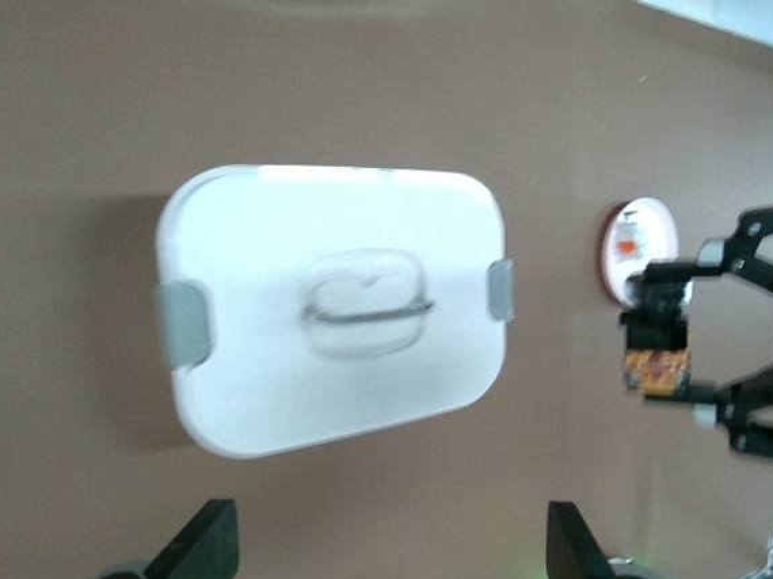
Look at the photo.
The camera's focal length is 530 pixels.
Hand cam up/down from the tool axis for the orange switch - Up.
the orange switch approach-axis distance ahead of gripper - 11 cm.
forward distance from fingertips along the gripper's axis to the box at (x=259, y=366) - 27 cm.
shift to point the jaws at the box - 13 cm left, 1 cm up.
